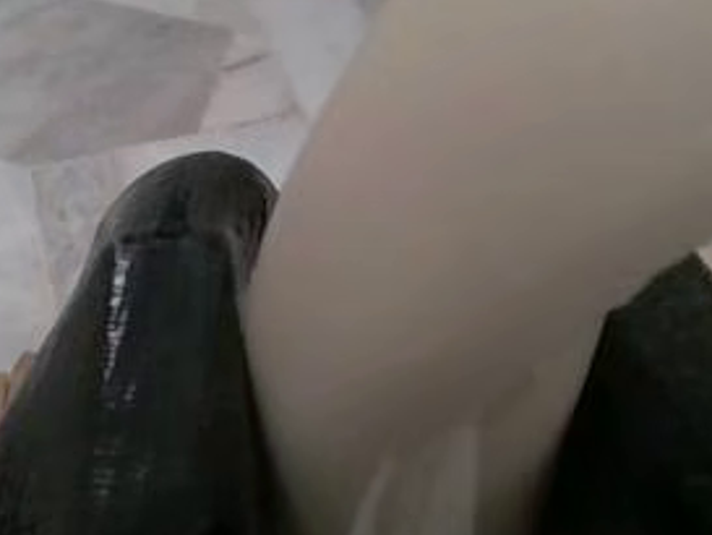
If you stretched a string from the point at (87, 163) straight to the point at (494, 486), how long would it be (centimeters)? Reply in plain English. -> Measured in 3D, the distance from the point at (87, 163) to the point at (494, 486) is 107.7 cm.
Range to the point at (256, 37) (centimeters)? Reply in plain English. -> The depth of the point at (256, 37) is 126.8 cm.
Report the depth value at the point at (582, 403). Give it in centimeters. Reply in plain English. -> The camera is separated from the point at (582, 403) by 7.2 cm.
